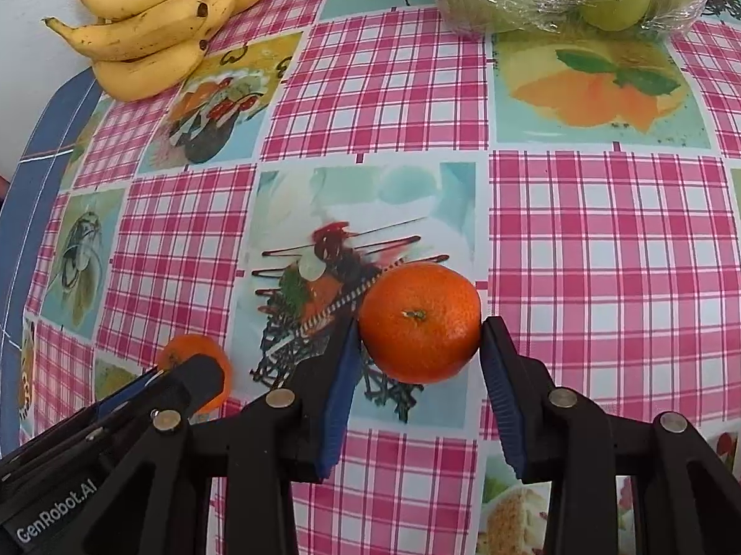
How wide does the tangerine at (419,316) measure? 3.7 cm
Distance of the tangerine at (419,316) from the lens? 10.8 cm
